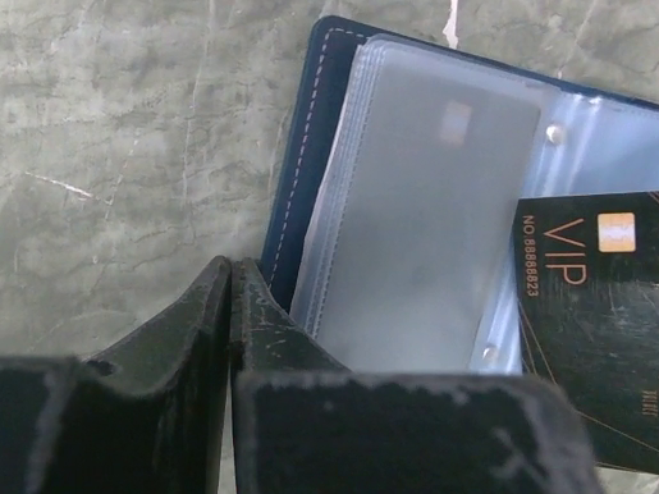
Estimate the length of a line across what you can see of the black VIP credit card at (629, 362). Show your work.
Physical size ≈ 8.1 cm
Edge pixels: (629, 193), (629, 469)
Size in pixels = 469 - 193 = 276 px
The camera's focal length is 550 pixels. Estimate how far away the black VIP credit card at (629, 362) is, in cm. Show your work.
Distance = focal length · physical size / size in pixels = 550 · 8.1 / 276 = 16.1 cm
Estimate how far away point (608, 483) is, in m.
0.20
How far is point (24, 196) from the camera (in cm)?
13.7
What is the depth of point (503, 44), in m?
0.16
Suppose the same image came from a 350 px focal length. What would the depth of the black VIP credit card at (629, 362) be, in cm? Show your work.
Distance = focal length · physical size / size in pixels = 350 · 8.1 / 276 = 10.3 cm
